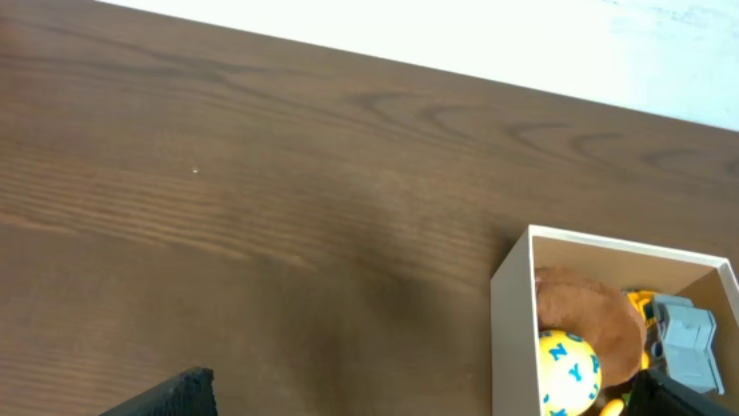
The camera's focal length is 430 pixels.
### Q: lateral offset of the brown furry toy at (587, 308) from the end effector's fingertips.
right by 5.4 inches

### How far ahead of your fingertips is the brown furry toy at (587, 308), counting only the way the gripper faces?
8.5 inches

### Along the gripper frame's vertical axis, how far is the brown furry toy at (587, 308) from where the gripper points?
down by 5.1 inches

